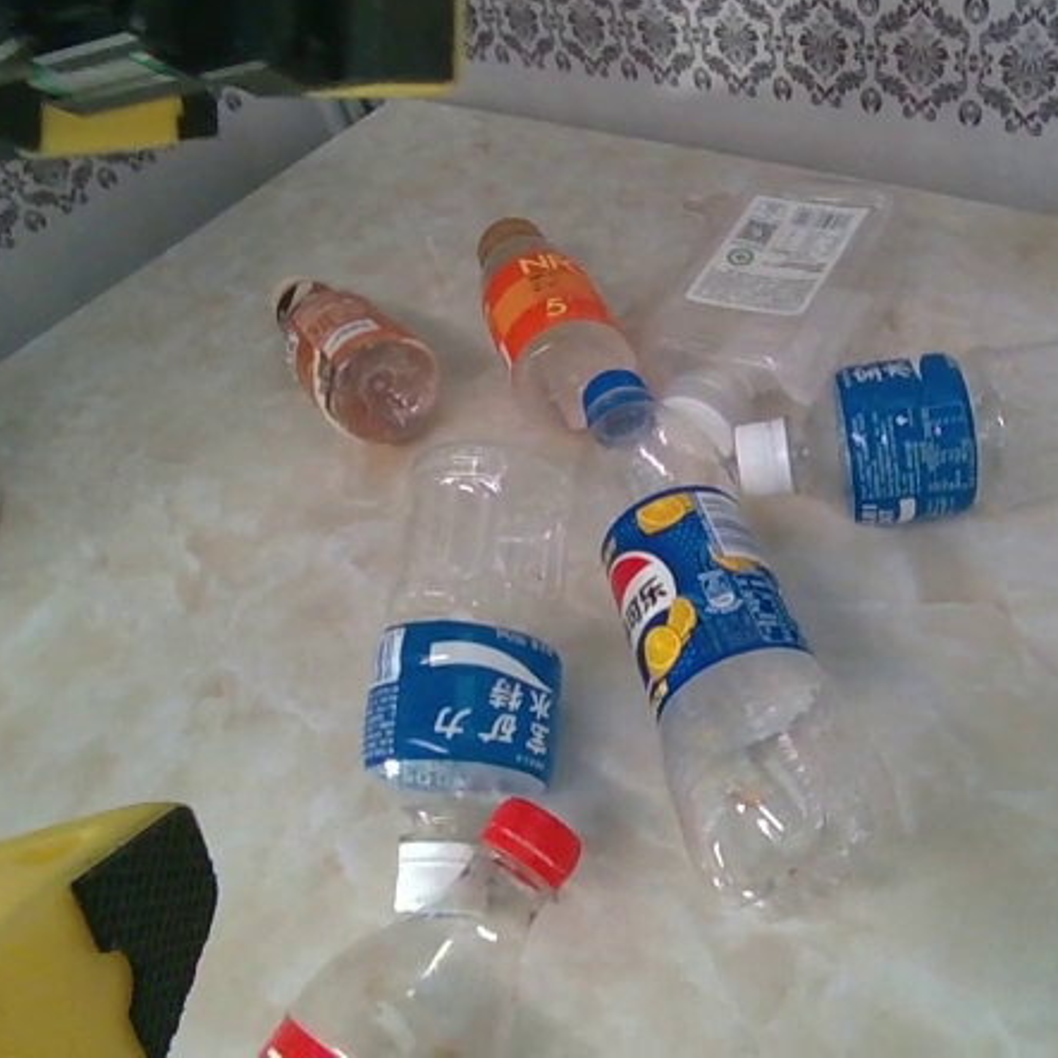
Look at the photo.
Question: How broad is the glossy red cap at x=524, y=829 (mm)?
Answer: 17

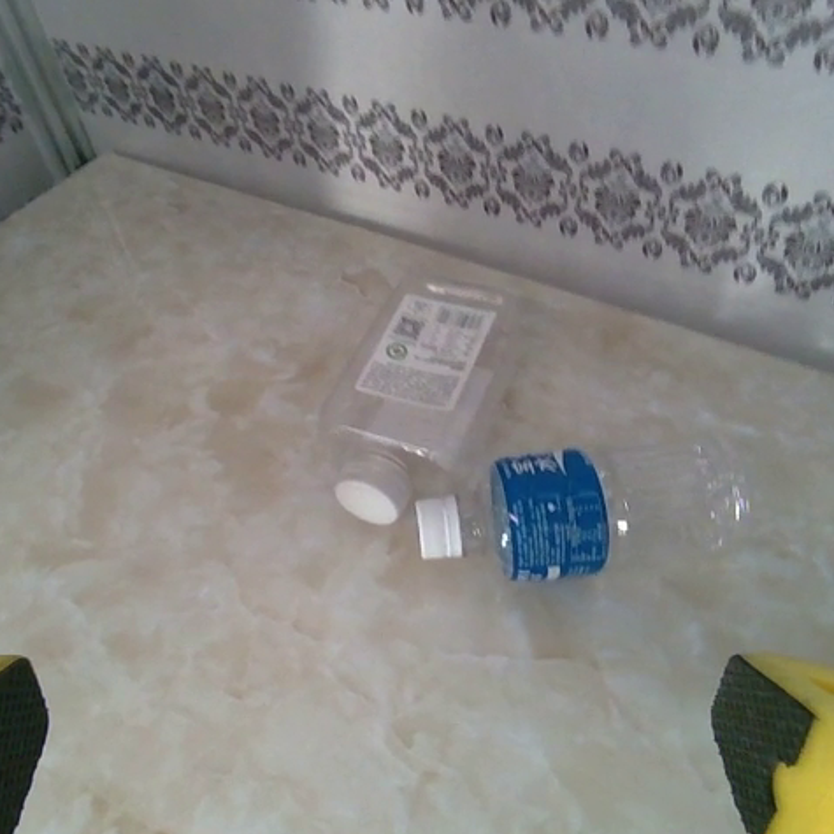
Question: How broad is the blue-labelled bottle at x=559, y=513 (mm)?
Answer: 59

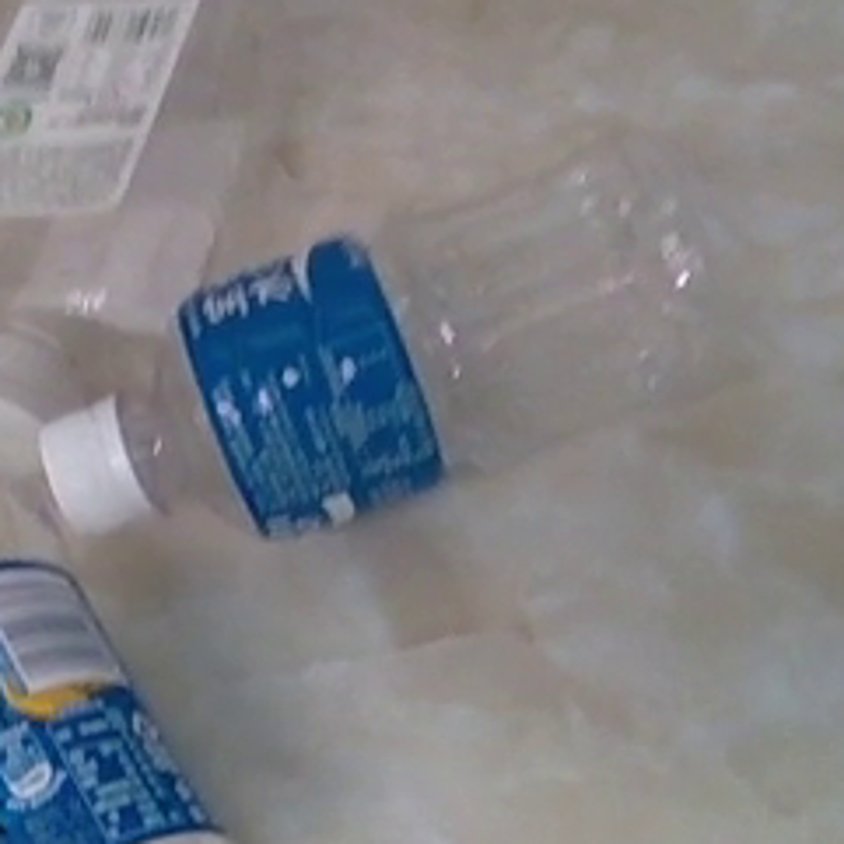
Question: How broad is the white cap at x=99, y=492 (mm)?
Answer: 21

